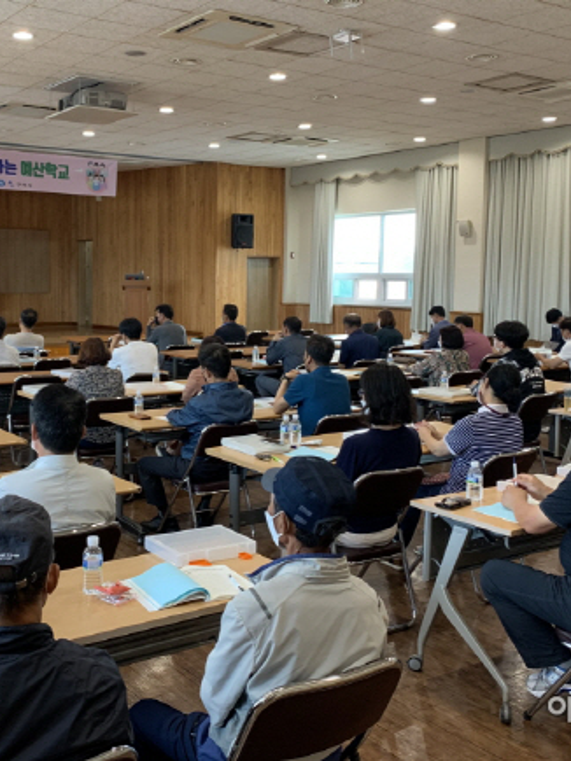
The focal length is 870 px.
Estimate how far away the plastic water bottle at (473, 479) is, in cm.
389.0
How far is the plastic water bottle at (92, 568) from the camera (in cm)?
276.0
